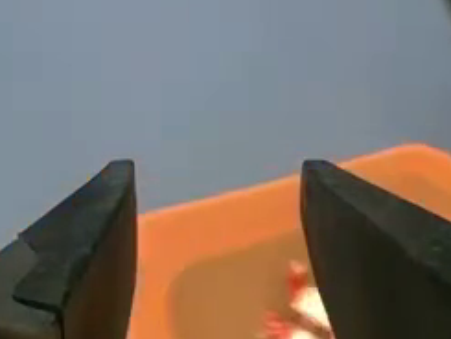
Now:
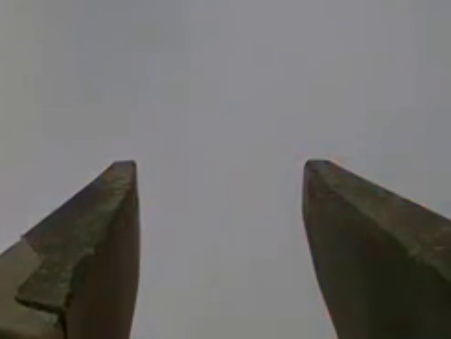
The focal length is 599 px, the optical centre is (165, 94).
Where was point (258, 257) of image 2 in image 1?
[60, 163]
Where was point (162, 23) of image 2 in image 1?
out of view
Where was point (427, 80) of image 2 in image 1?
out of view
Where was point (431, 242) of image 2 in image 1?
on the gripper
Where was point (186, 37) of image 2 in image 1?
out of view
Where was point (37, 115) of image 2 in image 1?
out of view
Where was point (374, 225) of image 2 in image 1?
on the gripper
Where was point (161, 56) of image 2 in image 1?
out of view
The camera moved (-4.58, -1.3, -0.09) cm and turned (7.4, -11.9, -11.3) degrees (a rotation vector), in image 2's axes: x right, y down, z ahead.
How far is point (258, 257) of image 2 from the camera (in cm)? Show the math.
Match in image 1: (60, 163)
Lens distortion: small
Corrected for the turn = (60, 163) rotated by (-7.4, 11.9, 11.3) degrees = (165, 231)
Shift in x = 165 - 258 = -93 px
Pixels from centre = 165 - 165 = 0 px
Depth = (focal length * move right - pixels from centre * move ahead) / shift = (599 * (-4.58) - 0 * (-0.09)) / (-93) = (-2743.42 - 0) / (-93) = -2743.42 / (-93) = 29.5 cm
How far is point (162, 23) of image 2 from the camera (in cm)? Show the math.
Match in image 1: out of view, so can't triangulate
Depth ≈ 39.8 cm
